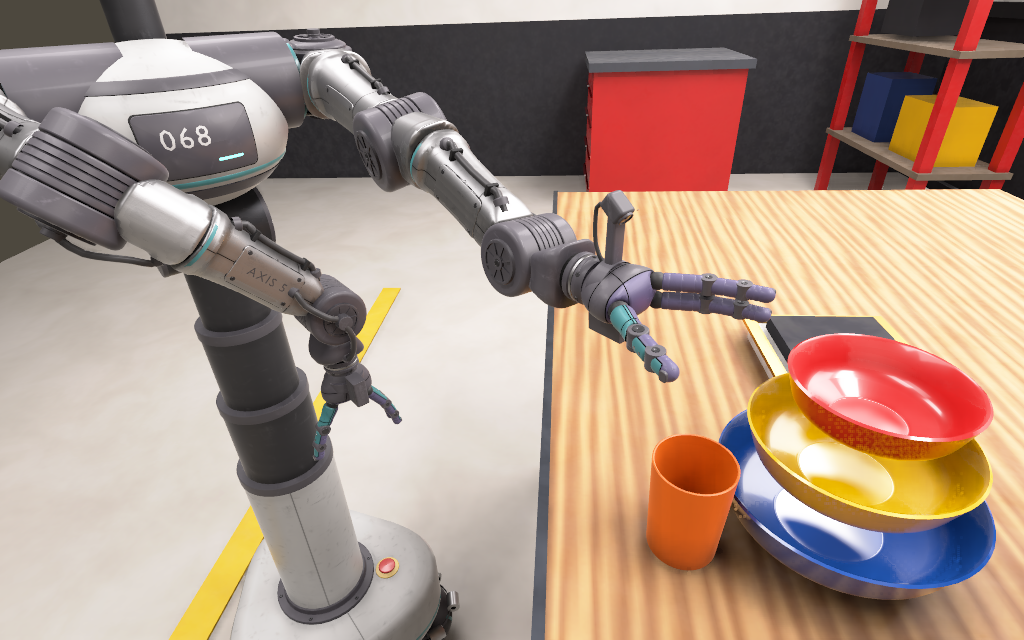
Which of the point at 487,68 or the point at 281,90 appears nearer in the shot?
the point at 281,90

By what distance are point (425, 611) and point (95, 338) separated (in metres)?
2.23

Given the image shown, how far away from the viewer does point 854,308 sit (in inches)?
31.58

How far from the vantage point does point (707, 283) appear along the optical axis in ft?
1.19

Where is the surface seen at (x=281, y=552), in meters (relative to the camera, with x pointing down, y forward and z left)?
(0.405, 0.947, 0.402)

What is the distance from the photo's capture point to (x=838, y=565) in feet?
1.44

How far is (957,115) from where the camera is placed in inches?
105.06

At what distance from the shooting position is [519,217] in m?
0.45

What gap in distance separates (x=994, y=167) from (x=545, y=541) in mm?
3375

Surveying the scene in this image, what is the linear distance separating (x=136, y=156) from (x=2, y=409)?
233.7 centimetres

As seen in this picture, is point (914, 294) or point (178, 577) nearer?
point (914, 294)

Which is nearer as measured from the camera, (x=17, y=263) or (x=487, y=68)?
(x=17, y=263)

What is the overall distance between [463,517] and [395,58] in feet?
11.83

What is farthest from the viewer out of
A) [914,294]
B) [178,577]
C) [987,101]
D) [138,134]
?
[987,101]

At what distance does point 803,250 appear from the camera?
0.98 m

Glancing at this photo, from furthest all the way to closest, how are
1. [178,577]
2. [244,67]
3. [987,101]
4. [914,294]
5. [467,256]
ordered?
1. [987,101]
2. [467,256]
3. [178,577]
4. [914,294]
5. [244,67]

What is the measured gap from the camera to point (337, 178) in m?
4.53

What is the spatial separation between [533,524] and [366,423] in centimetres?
71.5

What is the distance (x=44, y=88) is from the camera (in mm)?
514

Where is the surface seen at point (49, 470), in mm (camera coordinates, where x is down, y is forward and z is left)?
(484, 1750, 1489)

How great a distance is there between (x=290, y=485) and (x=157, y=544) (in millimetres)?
951

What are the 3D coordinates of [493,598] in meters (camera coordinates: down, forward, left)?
(0.681, 1.328, 0.045)

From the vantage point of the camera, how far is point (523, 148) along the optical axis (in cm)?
429.5
